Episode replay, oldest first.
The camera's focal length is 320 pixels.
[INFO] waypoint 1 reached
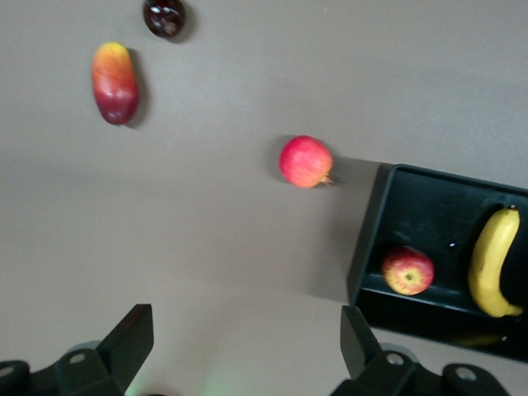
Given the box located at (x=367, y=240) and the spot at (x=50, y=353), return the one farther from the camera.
spot at (x=50, y=353)
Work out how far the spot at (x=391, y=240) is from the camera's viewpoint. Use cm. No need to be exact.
54
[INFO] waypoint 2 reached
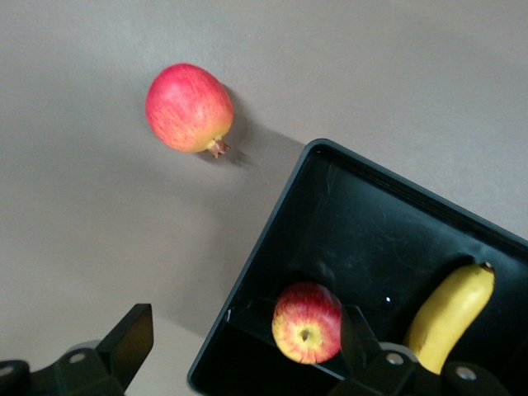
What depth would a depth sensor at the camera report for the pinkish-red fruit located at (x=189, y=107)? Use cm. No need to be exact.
26
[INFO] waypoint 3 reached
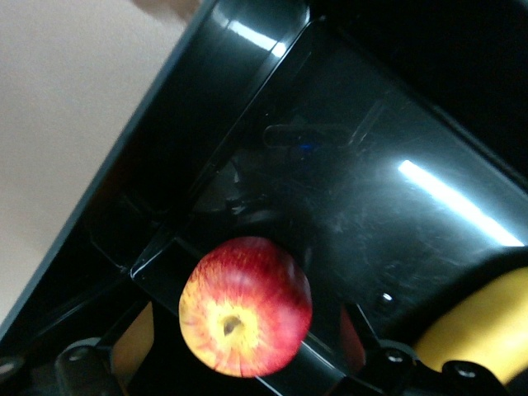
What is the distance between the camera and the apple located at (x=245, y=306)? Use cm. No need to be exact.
16
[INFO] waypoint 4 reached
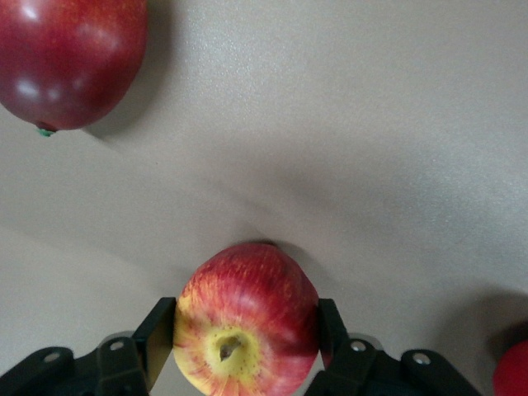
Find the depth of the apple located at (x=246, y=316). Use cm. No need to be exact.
14
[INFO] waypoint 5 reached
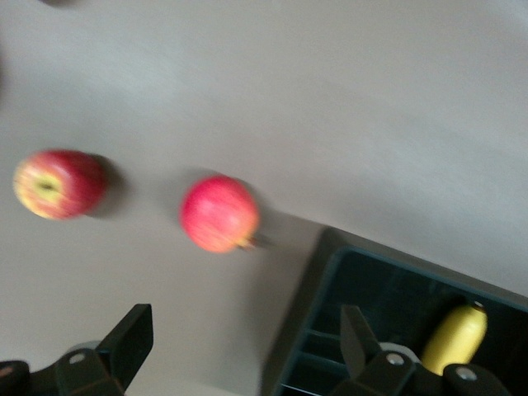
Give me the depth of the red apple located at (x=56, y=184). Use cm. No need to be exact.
30
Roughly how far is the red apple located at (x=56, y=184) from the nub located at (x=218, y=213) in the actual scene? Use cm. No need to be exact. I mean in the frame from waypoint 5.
16
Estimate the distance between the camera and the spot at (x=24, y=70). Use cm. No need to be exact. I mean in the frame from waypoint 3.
22
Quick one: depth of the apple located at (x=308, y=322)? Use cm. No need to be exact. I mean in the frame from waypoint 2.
29
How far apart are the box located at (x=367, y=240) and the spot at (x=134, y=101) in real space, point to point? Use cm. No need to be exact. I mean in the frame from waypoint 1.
41
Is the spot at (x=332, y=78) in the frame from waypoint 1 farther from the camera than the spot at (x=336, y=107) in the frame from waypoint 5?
yep
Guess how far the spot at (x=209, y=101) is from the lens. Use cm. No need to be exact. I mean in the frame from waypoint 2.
27
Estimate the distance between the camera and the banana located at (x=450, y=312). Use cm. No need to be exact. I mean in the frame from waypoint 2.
30
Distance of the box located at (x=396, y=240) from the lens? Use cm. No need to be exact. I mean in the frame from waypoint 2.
34
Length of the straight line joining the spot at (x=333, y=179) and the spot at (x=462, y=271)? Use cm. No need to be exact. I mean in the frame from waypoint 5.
20
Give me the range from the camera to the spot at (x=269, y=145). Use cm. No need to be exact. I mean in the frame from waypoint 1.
52
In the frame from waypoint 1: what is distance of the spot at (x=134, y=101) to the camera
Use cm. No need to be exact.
50
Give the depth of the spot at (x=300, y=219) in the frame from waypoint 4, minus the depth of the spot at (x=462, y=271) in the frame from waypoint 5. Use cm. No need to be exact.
-21
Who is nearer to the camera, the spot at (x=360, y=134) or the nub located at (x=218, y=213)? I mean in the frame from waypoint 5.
nub located at (x=218, y=213)
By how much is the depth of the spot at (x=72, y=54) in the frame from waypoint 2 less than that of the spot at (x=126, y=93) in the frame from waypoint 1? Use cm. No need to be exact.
15
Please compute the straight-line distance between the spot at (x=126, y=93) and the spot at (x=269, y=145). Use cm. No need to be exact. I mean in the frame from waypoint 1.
23
